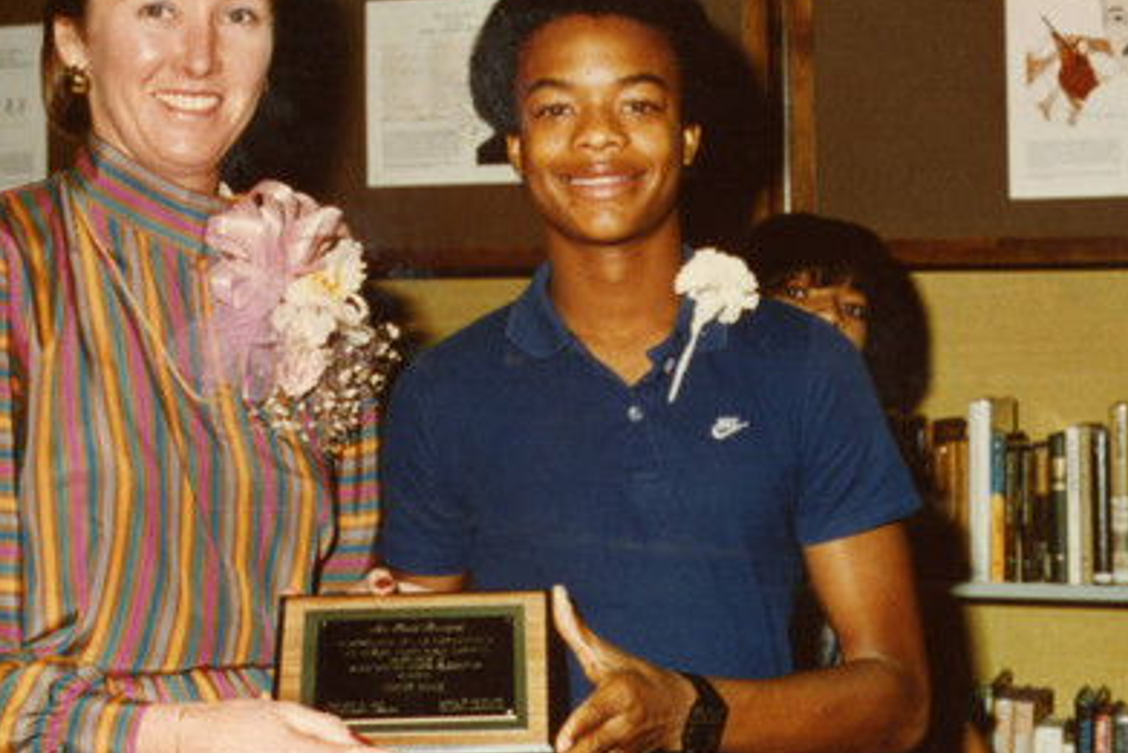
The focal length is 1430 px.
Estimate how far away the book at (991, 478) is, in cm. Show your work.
Opposite edges: (991, 397), (991, 582)
True span ≈ 34.1 cm
Span in pixels = 582 − 397 = 185 px
Depth = focal length × true span ÷ span in pixels = 1430 × 34.1 ÷ 185 = 263.6 cm
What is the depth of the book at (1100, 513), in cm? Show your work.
Opposite edges: (1100, 422), (1103, 583)
True span ≈ 28.9 cm
Span in pixels = √((1103 − 1100)² + (583 − 422)²) = 161 px
Depth = focal length × true span ÷ span in pixels = 1430 × 28.9 ÷ 161 = 256.7 cm
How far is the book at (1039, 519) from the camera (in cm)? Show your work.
Opposite edges: (1042, 440), (1041, 581)
True span ≈ 25.8 cm
Span in pixels = √((1042 − 1041)² + (581 − 440)²) = 141 px
Depth = focal length × true span ÷ span in pixels = 1430 × 25.8 ÷ 141 = 261.7 cm
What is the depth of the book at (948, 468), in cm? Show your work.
Opposite edges: (954, 416), (959, 533)
True span ≈ 21.7 cm
Span in pixels = √((959 − 954)² + (533 − 416)²) = 117 px
Depth = focal length × true span ÷ span in pixels = 1430 × 21.7 ÷ 117 = 265.2 cm
